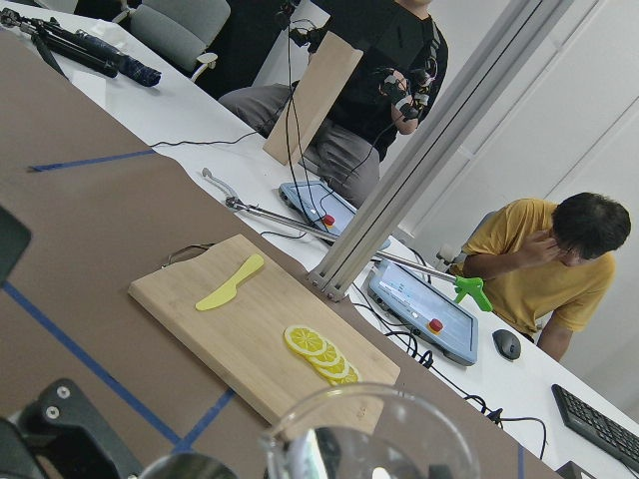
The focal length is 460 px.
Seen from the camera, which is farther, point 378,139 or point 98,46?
point 378,139

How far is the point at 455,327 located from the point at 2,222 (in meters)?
1.106

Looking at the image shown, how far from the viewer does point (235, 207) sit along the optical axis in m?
1.037

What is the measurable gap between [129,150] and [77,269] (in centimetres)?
32.7

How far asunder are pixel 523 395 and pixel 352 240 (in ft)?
2.268

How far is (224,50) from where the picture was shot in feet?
8.482

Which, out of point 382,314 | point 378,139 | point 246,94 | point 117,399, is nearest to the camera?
point 117,399

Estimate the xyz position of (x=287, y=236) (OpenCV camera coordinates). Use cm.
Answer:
(-7.9, -0.4, 108.3)

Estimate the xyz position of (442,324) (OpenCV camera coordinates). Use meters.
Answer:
(0.290, 0.207, 1.096)

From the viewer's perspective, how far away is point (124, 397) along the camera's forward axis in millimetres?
441

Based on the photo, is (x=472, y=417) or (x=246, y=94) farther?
(x=246, y=94)

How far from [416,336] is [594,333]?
198.4 centimetres

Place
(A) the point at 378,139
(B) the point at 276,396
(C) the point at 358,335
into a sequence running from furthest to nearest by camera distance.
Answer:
(A) the point at 378,139
(C) the point at 358,335
(B) the point at 276,396

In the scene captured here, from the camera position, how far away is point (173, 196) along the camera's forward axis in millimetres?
755

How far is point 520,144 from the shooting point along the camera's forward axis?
236.9cm

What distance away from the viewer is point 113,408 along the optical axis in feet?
1.399

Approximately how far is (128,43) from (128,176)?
3.185ft

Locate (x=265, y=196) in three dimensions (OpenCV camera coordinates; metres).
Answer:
(-0.143, -0.108, 1.188)

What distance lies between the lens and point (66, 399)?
0.200 metres

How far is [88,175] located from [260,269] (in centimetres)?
28.8

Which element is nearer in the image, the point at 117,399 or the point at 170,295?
the point at 117,399

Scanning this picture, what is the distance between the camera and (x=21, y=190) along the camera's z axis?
582 millimetres

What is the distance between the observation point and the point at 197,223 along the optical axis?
0.731 m
